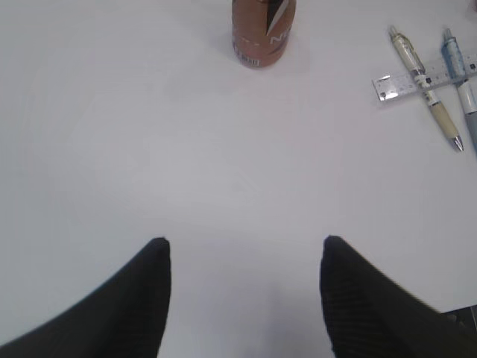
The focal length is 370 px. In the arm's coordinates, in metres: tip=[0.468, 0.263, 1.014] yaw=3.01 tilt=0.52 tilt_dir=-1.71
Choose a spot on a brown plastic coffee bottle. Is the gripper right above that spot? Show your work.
Brown plastic coffee bottle: pixel (262, 22)
Spot straight below the gripper: (241, 236)
Error right in the image: about 0.016 m
Error up in the image: about 0.178 m
Image right, in the arm's axes = (cos(yaw), sin(yaw)) = (cos(3.01), sin(3.01)) = (-0.991, 0.131)
Image up, in the arm's axes = (-sin(yaw), cos(yaw)) = (-0.131, -0.991)
Move = error right * image right + error up * image up = 0.016 * (-0.991, 0.131) + 0.178 * (-0.131, -0.991) = (-0.039, -0.174) m
Target = tip + move = (0.468, 0.263) + (-0.039, -0.174) = (0.429, 0.089) m
Length of the move = sqrt((-0.039)^2 + (-0.174)^2) = 0.178 m
Lined up (within 0.02 m)? 0.178 >= 0.02, so no
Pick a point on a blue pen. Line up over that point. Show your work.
Blue pen: pixel (451, 52)
Spot straight below the gripper: (241, 236)
Error right in the image: about 0.219 m
Error up in the image: about 0.193 m
Image right, in the arm's axes = (cos(yaw), sin(yaw)) = (cos(3.01), sin(3.01)) = (-0.991, 0.131)
Image up, in the arm's axes = (-sin(yaw), cos(yaw)) = (-0.131, -0.991)
Move = error right * image right + error up * image up = 0.219 * (-0.991, 0.131) + 0.193 * (-0.131, -0.991) = (-0.242, -0.163) m
Target = tip + move = (0.468, 0.263) + (-0.242, -0.163) = (0.226, 0.100) m
Length of the move = sqrt((-0.242)^2 + (-0.163)^2) = 0.292 m
Lined up before moving (within 0.02 m)? 0.292 >= 0.02, so no
